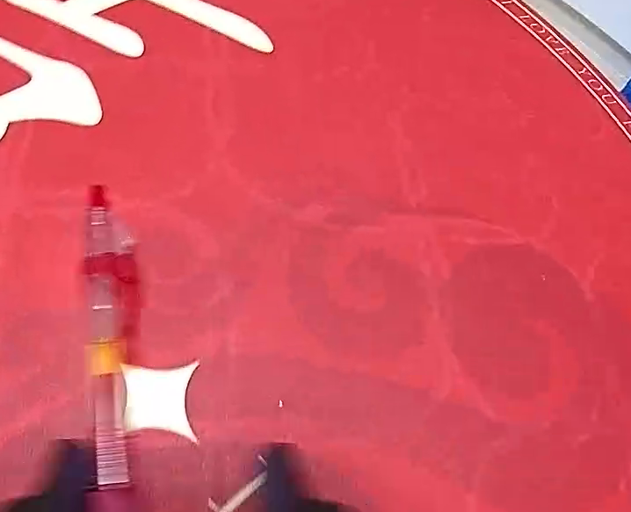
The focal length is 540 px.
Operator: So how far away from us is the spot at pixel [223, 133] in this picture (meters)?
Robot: 0.180 m
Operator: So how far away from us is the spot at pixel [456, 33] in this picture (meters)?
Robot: 0.260 m
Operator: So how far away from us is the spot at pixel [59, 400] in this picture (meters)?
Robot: 0.120 m
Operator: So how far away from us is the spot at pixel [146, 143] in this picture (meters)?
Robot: 0.171 m
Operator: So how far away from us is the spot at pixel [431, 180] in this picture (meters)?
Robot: 0.193 m
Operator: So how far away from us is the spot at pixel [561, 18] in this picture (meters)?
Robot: 1.282 m
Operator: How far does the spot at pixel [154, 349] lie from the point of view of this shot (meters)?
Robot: 0.134 m
